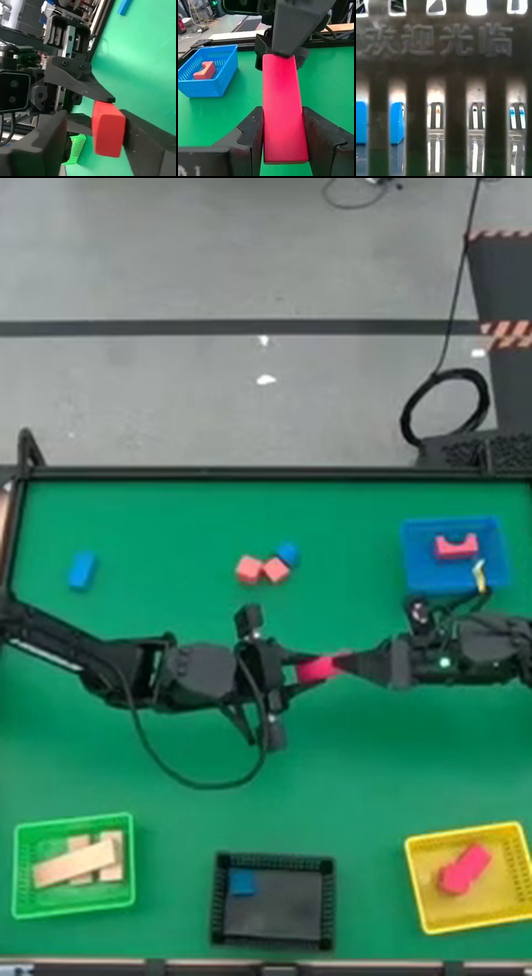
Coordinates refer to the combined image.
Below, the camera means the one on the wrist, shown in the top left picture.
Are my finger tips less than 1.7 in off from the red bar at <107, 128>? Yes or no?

yes

